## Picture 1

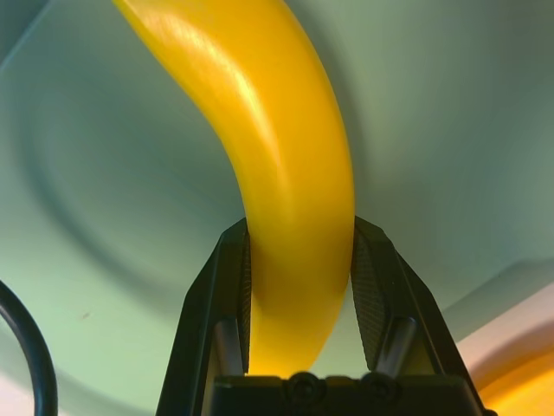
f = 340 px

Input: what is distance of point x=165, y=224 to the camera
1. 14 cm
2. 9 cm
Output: 1.
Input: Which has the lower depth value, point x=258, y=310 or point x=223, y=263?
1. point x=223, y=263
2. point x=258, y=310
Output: 1.
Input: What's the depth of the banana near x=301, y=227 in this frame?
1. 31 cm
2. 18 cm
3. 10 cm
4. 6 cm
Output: 3.
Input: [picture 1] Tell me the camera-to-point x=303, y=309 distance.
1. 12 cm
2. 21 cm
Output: 1.
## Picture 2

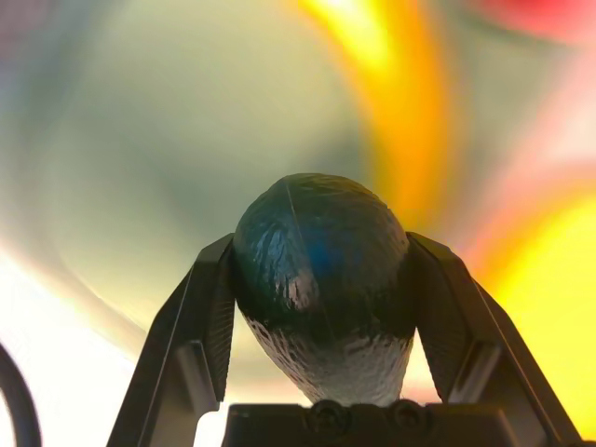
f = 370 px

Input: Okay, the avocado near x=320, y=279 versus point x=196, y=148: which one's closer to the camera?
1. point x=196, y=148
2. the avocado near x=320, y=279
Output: 2.
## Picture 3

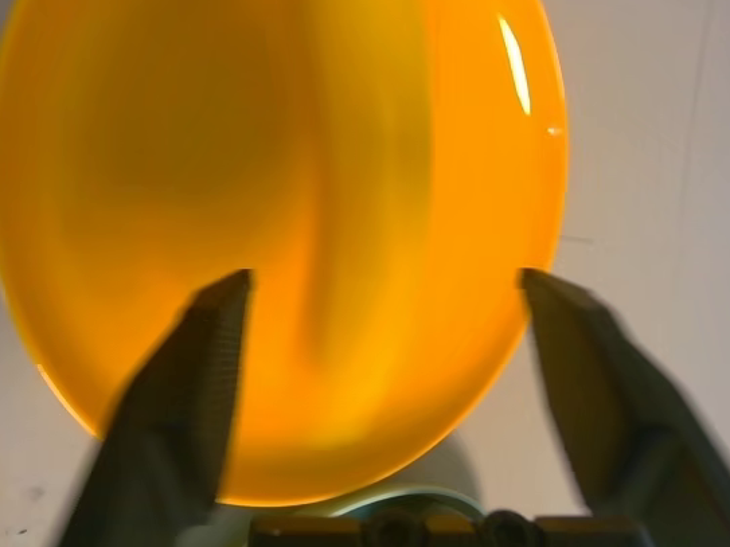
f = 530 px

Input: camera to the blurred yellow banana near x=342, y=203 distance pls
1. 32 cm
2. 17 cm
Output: 2.
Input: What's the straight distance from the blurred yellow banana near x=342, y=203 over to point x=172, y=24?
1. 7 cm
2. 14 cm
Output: 1.
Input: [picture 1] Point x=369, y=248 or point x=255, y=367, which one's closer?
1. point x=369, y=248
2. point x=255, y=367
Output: 1.
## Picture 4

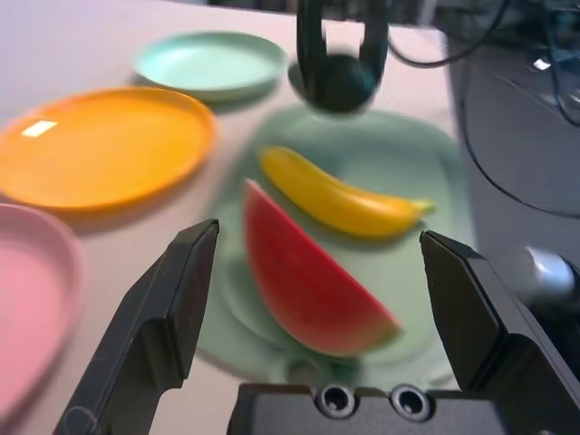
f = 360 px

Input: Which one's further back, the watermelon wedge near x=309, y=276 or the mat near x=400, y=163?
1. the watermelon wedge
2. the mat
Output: 2.
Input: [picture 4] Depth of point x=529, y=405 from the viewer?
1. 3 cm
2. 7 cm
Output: 2.
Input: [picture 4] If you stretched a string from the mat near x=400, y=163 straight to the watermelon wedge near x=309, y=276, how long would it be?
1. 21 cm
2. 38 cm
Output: 1.
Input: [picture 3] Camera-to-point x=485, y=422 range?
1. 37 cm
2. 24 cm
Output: 2.
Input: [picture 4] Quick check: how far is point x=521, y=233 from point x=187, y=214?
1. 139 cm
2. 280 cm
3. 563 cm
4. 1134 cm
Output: 1.
